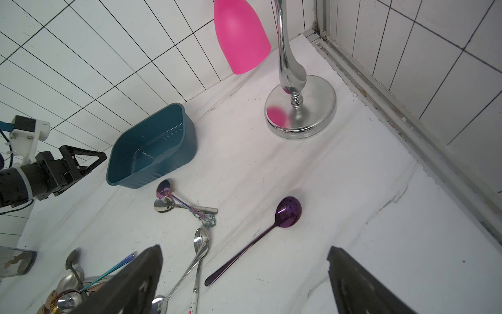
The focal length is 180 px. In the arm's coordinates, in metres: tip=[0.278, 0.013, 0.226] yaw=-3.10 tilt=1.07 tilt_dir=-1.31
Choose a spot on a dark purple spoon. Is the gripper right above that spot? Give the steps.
Dark purple spoon: at (288, 212)
Where the gripper would land: (297, 269)
Offset right in the image ≈ 0.000 m
Offset up in the image ≈ 0.072 m
Image right, in the arm's axes = (cos(yaw), sin(yaw)) = (cos(-3.10), sin(-3.10)) = (-0.999, -0.042)
Image up, in the arm's axes = (-sin(yaw), cos(yaw)) = (0.042, -0.999)
Move = offset right · image right + offset up · image up = 0.000 · (-0.999, -0.042) + 0.072 · (0.042, -0.999) = (0.003, -0.072) m
Goal = tip + move = (0.278, 0.013) + (0.003, -0.072) = (0.281, -0.059) m
Distance to move = √(0.003² + (-0.072)²) = 0.072 m
Lined up (within 0.02 m)? 0.072 ≥ 0.02, so no
